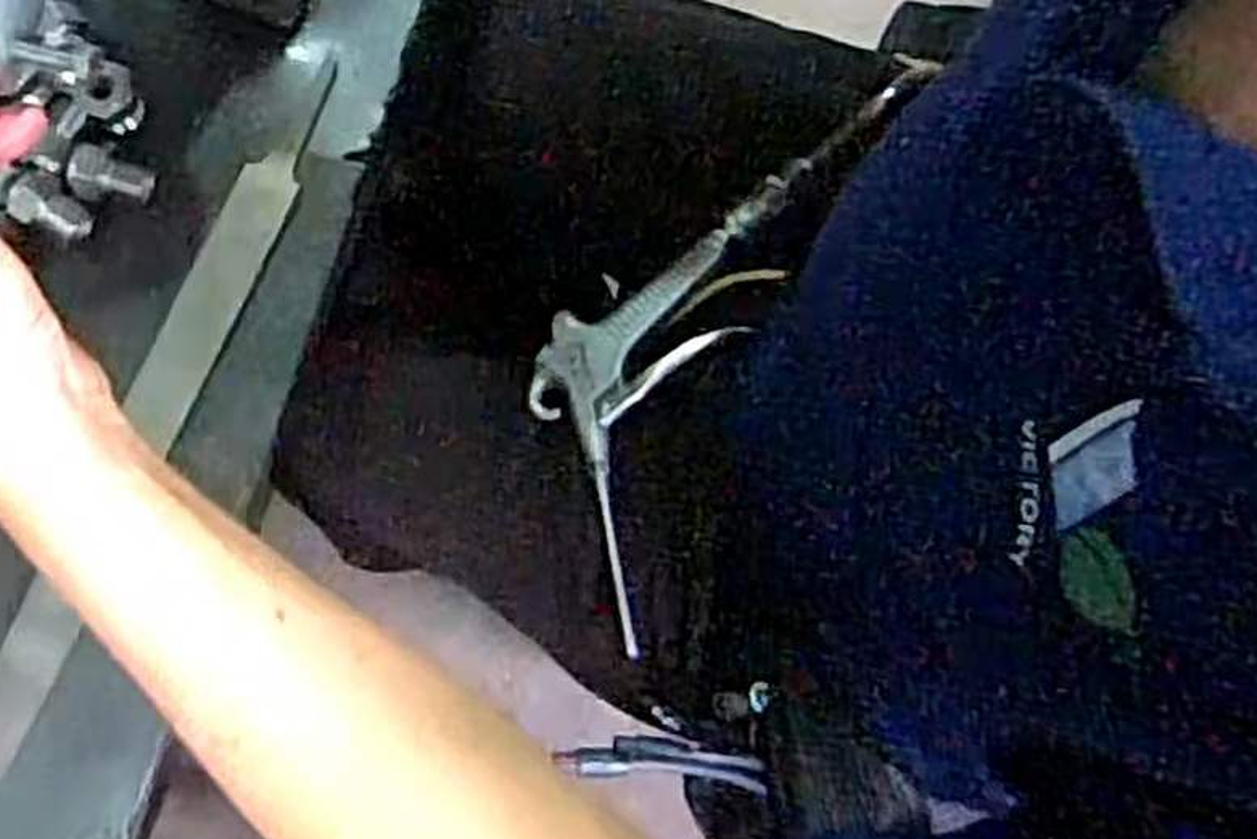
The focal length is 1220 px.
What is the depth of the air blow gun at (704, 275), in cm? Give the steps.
Edges: (920, 58), (623, 653)
Real size ≈ 32.2 cm
Size in the image = sqrt((920 - 623)^2 + (653 - 58)^2) = 665 px
Distance from the camera = focal length * real size / size in the image = 1220 * 32.2 / 665 = 59.1 cm
